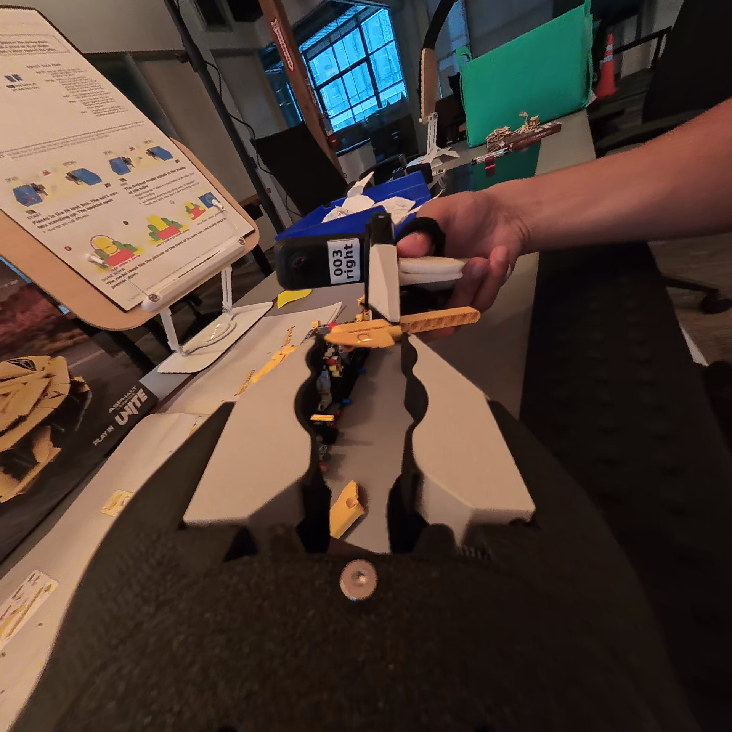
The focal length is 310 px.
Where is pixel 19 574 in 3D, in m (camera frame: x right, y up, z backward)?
(-0.340, -0.205, -0.301)

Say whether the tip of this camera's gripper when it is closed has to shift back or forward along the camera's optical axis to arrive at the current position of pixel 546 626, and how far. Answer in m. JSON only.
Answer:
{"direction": "back", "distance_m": 0.108}

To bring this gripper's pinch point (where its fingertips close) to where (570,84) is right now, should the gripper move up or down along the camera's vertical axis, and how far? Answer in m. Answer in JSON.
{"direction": "up", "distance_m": 0.912}

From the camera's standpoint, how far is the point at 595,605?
5.0 centimetres

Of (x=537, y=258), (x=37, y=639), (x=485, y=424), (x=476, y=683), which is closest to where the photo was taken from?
(x=476, y=683)

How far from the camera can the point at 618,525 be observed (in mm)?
148

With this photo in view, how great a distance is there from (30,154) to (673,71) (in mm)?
1527

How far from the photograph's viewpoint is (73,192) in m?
0.430

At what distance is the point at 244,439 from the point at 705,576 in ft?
0.620

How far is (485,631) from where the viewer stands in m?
0.044

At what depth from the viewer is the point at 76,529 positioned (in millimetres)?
320

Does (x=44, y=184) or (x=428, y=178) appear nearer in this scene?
(x=44, y=184)

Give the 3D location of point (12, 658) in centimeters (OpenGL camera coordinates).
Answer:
(-27.0, -22.3, -23.4)

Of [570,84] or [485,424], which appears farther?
[570,84]

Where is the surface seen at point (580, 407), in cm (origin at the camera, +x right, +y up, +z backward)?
(14.2, -2.8, -20.3)

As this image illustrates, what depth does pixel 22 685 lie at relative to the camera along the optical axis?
0.215m

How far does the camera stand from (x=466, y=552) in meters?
0.065

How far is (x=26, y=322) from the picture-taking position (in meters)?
0.371

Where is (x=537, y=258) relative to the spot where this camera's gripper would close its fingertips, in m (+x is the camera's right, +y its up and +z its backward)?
(0.228, 0.129, -0.256)

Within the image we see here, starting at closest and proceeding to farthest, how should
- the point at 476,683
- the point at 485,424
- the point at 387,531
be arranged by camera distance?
the point at 476,683 → the point at 485,424 → the point at 387,531

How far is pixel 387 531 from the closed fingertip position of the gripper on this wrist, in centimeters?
13.8

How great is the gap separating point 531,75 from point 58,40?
1266 millimetres

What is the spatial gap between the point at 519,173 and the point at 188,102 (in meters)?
4.922

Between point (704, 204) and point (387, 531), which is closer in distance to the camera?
point (387, 531)

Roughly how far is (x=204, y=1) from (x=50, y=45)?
5.686 metres

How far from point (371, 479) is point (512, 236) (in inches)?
9.38

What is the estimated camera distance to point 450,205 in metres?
0.238
